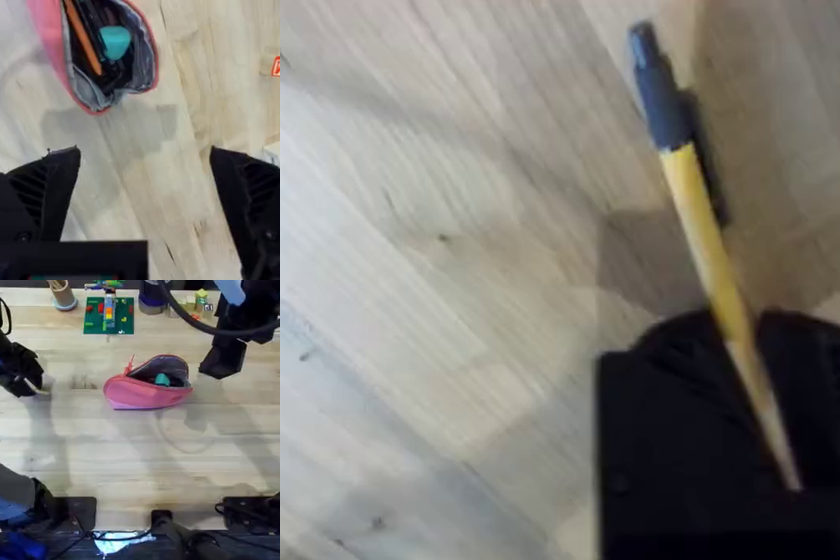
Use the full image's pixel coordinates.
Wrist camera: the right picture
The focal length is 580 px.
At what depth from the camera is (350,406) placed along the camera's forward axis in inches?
9.27

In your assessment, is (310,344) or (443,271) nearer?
(443,271)

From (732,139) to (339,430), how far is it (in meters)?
0.190

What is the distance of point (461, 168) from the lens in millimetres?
176

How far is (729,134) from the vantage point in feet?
0.539

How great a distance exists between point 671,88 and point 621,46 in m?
0.017

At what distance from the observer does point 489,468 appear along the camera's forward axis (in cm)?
25.1

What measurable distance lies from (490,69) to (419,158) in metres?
0.035

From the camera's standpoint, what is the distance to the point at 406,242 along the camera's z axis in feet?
0.631

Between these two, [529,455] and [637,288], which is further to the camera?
[529,455]

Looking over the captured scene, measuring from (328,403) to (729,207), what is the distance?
170 mm

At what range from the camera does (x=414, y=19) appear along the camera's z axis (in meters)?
0.155

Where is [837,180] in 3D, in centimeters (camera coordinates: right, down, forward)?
(8.4, -3.0, 16.9)

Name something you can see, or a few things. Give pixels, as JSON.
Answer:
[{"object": "yellowish-tan pen", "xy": [712, 253]}]

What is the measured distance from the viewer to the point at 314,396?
0.234 meters

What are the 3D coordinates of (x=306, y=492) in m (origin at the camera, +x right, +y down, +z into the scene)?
(-0.112, 0.095, 0.267)

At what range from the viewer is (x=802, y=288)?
7.50 inches

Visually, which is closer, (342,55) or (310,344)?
(342,55)
